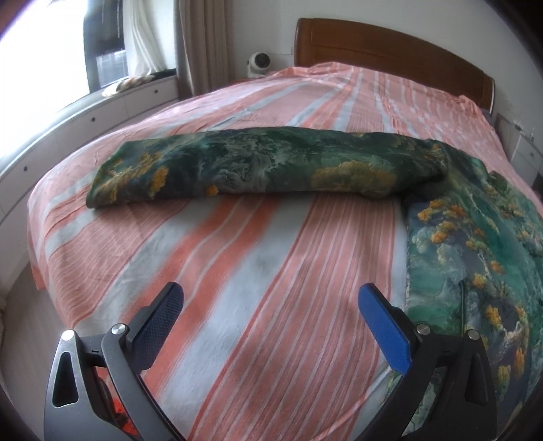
camera-to-spot at pixel <194, 273> distance - 5.4 inches
the spot at pixel <403, 95> z distance from camera - 33.9 inches
the spot at pixel <205, 56> → the spot at pixel <327, 398> length - 85.7 inches
